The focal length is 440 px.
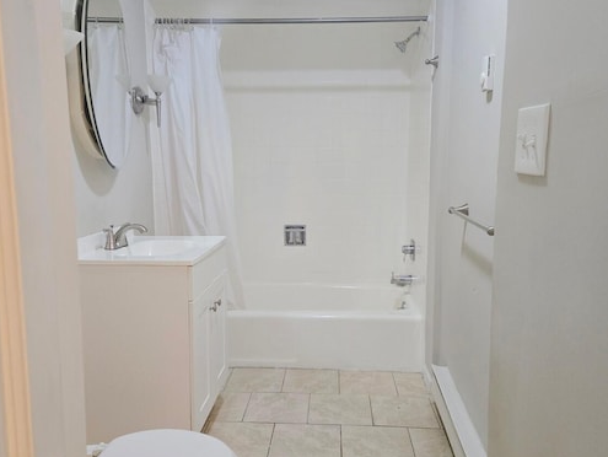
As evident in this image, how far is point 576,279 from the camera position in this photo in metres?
0.67

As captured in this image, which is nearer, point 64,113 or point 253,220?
point 64,113

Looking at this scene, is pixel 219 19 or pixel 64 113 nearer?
pixel 64 113

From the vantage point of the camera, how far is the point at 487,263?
1.56m

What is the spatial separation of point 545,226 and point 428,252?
1650mm

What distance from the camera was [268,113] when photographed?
3200 millimetres

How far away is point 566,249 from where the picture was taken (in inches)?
27.2

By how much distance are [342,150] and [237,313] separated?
1393 millimetres

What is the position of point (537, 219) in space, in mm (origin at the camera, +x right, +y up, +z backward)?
(425, 17, -788)

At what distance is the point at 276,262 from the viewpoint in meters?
3.34

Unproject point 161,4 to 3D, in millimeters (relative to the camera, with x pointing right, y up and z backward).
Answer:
(-798, 1262, -2487)

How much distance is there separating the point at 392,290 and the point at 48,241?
2850 mm

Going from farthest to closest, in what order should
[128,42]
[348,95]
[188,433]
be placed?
[348,95], [128,42], [188,433]

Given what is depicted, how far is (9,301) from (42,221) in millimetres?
89

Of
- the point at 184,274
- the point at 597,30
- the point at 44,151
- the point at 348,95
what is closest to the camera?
the point at 44,151

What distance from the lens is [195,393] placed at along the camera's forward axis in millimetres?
1770

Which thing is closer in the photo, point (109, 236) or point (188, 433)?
point (188, 433)

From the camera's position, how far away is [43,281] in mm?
497

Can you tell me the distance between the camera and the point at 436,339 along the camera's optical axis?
2.24 meters

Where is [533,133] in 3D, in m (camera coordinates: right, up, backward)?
(0.42, 0.17, -0.79)

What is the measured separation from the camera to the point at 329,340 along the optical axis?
2517mm

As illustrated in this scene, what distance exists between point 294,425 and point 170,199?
1415 mm

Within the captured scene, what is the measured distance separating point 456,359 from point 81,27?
2.10 metres
